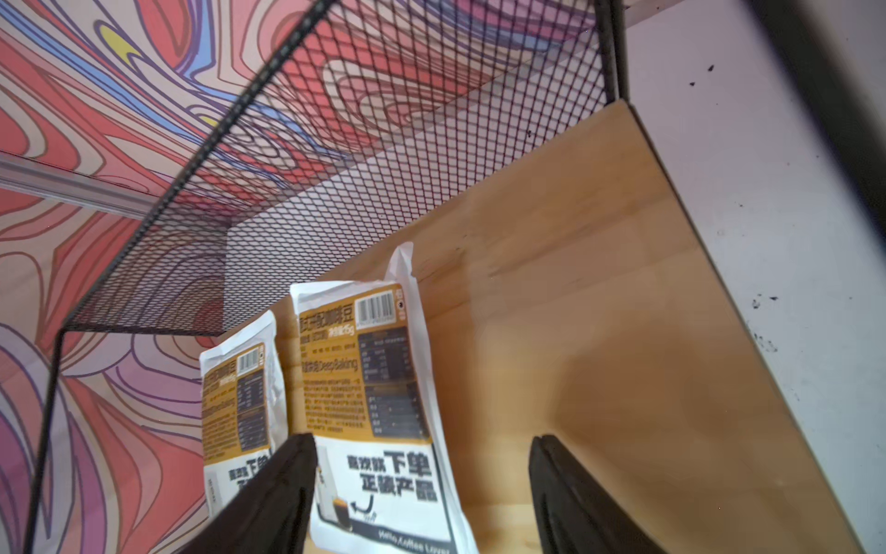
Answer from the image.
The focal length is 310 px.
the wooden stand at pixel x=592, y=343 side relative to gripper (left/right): right
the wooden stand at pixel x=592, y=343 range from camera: 106 mm
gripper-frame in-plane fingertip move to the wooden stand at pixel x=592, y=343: right by 55 mm, then up by 21 mm
